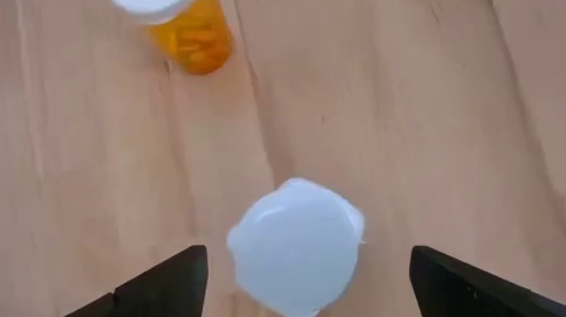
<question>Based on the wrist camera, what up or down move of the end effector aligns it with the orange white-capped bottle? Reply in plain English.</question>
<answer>From the hand camera's perspective, the orange white-capped bottle is offset from the gripper centerline by 7.4 cm up.</answer>
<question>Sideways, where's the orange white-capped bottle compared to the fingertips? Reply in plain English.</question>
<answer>To be in line with the orange white-capped bottle, the fingertips should slide 5.2 cm to the left.</answer>
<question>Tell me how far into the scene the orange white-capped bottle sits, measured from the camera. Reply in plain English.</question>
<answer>Relative to the camera, the orange white-capped bottle sits at a depth of 15.6 cm.</answer>
